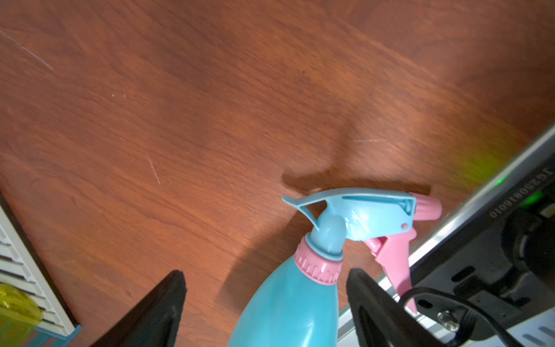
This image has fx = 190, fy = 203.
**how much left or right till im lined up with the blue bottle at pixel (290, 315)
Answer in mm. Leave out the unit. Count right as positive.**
14

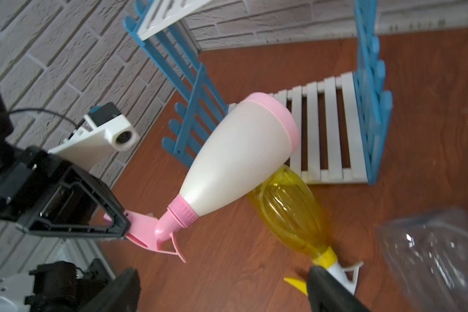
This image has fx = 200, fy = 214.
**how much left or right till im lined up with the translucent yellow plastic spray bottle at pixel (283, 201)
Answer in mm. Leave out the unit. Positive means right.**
82

